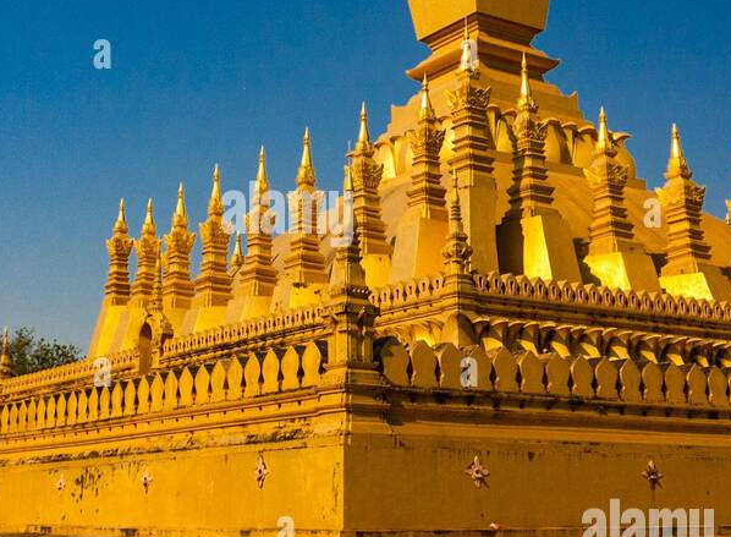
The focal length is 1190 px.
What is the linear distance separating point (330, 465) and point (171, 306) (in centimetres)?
2244

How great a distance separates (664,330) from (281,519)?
39.6 feet

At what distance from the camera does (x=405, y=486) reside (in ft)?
46.3

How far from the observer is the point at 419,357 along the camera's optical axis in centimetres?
1485

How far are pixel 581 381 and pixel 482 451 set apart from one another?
2.17 m

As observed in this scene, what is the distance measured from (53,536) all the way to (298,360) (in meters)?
7.88

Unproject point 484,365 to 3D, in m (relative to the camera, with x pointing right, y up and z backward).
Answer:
(1.53, -1.25, -15.51)

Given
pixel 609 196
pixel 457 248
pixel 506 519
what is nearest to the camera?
pixel 506 519

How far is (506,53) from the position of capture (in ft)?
117

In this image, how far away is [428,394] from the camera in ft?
48.5

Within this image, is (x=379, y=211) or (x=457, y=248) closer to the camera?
(x=457, y=248)

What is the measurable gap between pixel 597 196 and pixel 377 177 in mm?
5271

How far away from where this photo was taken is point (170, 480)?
17.5 metres

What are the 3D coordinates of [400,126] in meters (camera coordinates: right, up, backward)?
(1.00, 4.12, -34.78)

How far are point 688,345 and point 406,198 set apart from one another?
25.4 ft

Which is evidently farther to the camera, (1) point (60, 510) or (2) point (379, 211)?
(2) point (379, 211)

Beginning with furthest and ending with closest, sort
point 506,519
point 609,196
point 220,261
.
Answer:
1. point 220,261
2. point 609,196
3. point 506,519

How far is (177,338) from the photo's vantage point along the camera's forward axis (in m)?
27.3

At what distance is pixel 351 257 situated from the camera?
14.8 meters

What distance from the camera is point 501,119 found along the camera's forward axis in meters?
32.3

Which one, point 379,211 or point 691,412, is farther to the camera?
point 379,211

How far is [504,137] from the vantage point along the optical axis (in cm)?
3183

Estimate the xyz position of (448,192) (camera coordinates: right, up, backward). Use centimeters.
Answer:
(179, 166, -2623)
